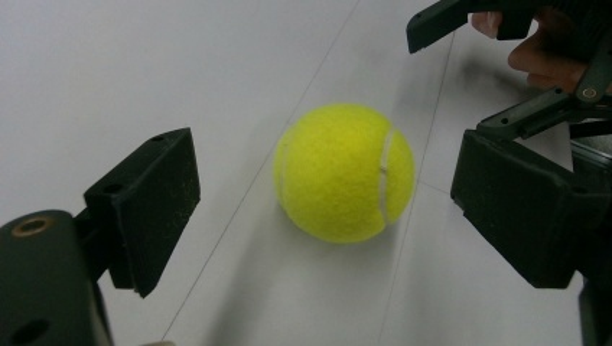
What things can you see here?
A tennis ball, black gripper parts, a hand, a white surface
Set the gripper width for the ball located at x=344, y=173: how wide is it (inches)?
About 2.3 in
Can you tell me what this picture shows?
A yellow tennis ball sits on a white surface between two black gripper fingers, with a person's hand and another black device at the upper right.
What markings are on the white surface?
Thin, dark straight lines
